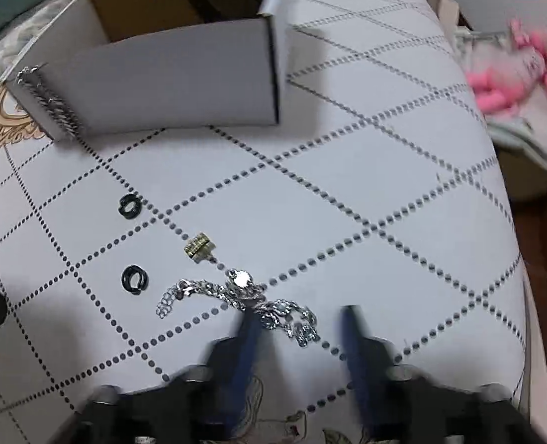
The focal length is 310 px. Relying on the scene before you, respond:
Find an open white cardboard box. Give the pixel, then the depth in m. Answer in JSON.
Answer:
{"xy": [170, 84], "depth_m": 0.141}

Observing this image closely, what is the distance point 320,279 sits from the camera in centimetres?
13.2

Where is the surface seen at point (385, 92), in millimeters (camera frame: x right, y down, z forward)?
(69, -84, 174)

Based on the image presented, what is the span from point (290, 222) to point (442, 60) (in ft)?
0.589

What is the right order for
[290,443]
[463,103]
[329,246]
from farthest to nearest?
1. [463,103]
2. [329,246]
3. [290,443]

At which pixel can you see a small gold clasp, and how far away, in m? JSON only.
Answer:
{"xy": [199, 244], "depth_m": 0.142}

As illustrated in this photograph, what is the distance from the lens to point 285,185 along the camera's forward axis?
0.501 ft

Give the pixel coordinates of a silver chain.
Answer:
(48,106)

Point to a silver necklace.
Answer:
[245,302]

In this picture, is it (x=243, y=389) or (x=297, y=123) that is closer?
(x=243, y=389)

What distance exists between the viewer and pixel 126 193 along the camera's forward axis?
16.0 cm

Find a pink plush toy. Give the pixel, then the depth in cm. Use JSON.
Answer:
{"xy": [519, 69], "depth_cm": 43.9}

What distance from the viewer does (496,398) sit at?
55 millimetres

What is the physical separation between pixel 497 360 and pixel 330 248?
102 millimetres

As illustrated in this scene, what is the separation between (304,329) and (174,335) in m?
0.059

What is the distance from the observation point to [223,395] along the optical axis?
0.240 feet

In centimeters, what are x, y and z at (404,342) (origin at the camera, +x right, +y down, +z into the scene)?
(5.6, 5.2, 11.7)

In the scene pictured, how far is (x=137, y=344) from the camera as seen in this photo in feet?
0.417

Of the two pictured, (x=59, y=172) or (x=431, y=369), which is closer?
(x=431, y=369)

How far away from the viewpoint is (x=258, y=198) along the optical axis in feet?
0.496

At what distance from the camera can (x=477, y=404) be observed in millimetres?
57

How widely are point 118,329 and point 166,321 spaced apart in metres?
0.028
